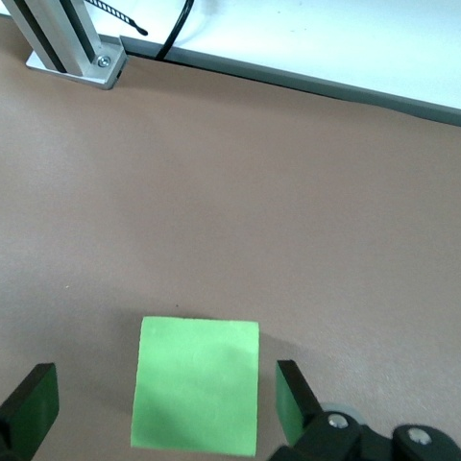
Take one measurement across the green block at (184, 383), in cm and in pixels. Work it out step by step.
Physical size ~ 5.7 cm
Endpoints: (136, 380), (258, 389)
Size in the image = sqrt((258 - 136)**2 + (389 - 380)**2) = 122 px
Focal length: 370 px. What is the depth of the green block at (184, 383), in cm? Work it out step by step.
Distance = focal length * physical size / size in the image = 370 * 5.7 / 122 = 17.3 cm
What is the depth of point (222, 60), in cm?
30.8
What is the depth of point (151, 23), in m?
0.327
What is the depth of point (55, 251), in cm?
27.3
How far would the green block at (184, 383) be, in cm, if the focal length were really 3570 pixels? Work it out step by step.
Distance = focal length * physical size / size in the image = 3570 * 5.7 / 122 = 166.8 cm
